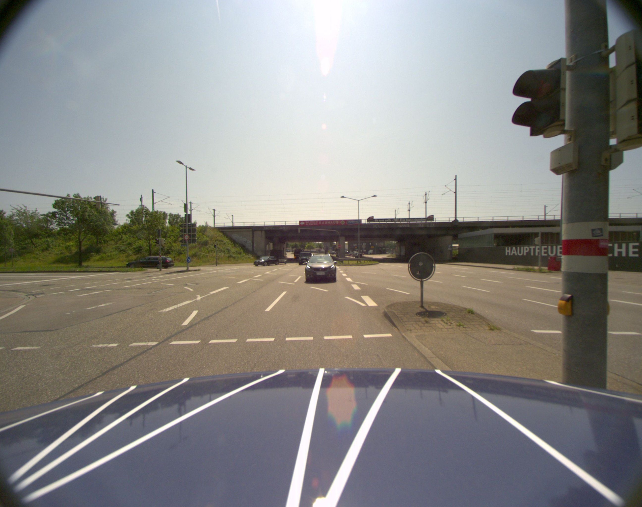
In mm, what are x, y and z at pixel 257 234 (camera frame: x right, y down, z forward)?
(-12971, -4372, 45403)

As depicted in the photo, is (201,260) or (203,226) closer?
(201,260)

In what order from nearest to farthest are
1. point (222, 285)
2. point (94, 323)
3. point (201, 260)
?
point (94, 323), point (222, 285), point (201, 260)

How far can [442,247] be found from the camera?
4332cm

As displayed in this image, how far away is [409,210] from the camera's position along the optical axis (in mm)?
60517

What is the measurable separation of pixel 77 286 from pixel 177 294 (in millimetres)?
8985

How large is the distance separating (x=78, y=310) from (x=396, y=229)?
43.3 meters

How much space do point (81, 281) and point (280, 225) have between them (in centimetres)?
3105

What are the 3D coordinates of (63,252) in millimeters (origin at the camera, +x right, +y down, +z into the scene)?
(-47478, -607, 41328)

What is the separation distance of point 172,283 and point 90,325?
27.6 feet

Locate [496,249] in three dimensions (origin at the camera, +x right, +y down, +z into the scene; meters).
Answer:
(23.82, -0.90, 30.81)

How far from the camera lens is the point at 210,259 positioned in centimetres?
3577

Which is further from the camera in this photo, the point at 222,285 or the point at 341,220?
the point at 341,220

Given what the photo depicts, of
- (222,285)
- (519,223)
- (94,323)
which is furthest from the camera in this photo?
(519,223)

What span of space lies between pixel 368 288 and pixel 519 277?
13.2 meters

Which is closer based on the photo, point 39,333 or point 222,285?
point 39,333

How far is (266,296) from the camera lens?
9.10 meters

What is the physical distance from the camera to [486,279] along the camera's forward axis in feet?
47.3

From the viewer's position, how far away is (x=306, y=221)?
43.9 meters

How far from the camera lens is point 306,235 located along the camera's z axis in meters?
46.1

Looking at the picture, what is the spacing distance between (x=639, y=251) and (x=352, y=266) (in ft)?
74.4

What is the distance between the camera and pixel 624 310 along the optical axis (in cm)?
663

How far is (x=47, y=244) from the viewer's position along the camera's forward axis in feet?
150
